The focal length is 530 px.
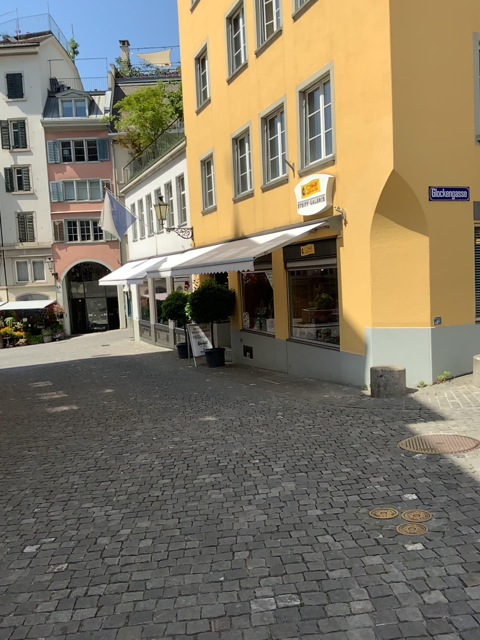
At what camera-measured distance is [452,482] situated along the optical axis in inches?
157

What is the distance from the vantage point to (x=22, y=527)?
3.78 meters

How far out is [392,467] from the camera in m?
4.39

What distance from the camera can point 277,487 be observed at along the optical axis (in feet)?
13.6

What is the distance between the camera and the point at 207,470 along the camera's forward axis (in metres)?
4.72

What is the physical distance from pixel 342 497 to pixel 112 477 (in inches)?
82.8

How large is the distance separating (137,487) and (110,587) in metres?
1.60

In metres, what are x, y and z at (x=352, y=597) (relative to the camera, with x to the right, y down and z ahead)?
(0.53, 1.33, 2.54)

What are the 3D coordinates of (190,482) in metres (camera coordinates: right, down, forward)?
(-0.43, 1.37, 4.45)

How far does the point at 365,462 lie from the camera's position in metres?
4.56

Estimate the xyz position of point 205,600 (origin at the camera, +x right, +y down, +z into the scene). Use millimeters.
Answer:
(-179, 1401, 2648)

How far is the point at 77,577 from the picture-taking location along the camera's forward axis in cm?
300

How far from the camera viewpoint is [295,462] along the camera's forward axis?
470 cm

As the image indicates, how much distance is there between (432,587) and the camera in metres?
2.55
